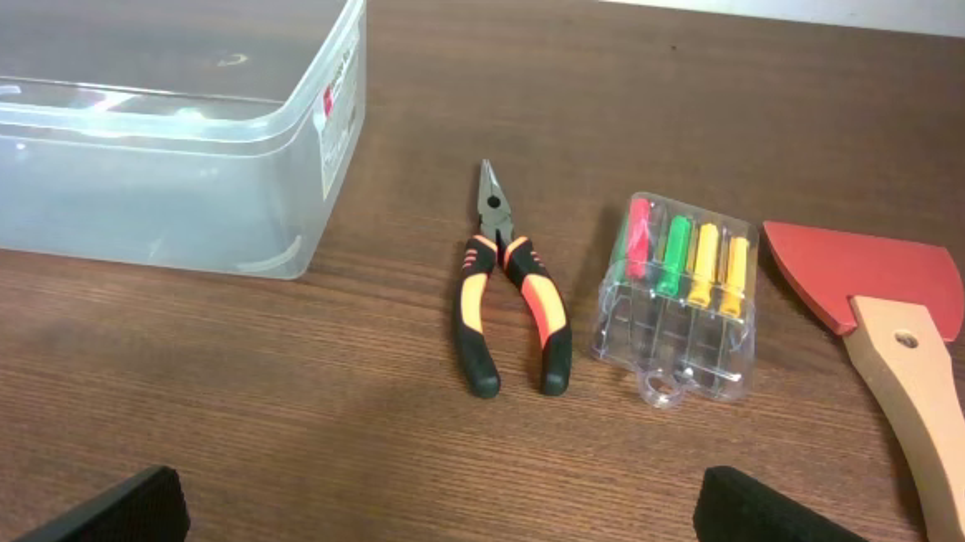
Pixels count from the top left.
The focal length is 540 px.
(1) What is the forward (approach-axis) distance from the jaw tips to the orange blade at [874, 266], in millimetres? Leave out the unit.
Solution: 197
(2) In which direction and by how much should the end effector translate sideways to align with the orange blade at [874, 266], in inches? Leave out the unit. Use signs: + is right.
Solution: +9.3
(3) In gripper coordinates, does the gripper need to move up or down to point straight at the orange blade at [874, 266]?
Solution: down
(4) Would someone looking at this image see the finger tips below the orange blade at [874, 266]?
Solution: yes
